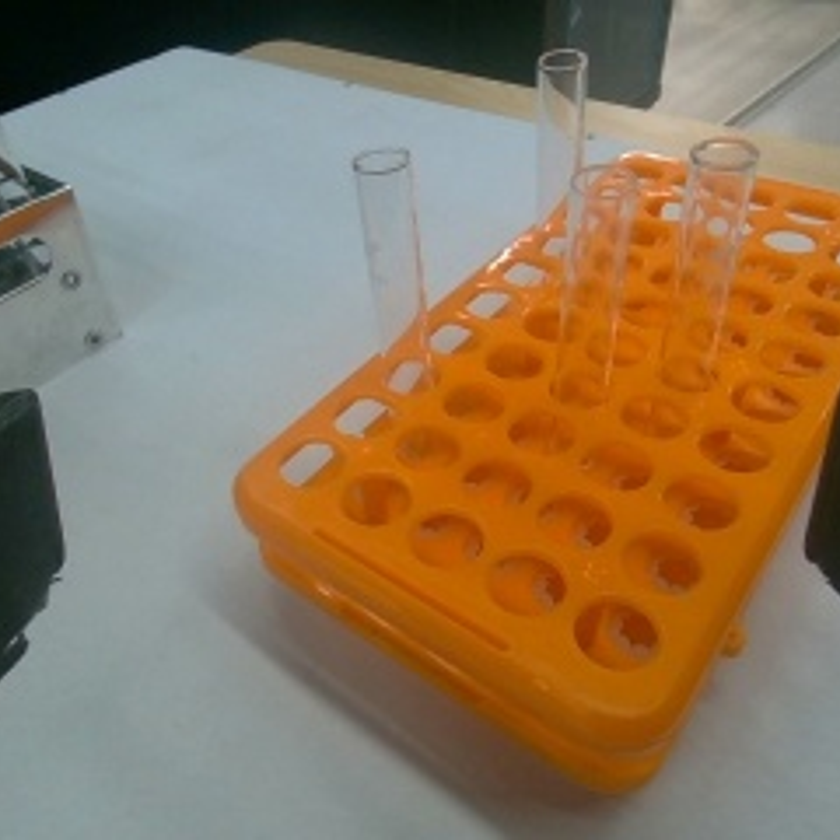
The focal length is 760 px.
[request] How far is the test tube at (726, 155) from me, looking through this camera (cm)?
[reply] Estimated at 17.8 cm.
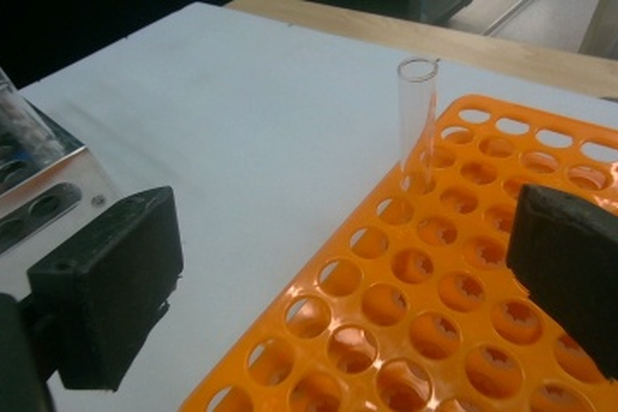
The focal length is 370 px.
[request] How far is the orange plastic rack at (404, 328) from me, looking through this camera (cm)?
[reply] Estimated at 14.5 cm.
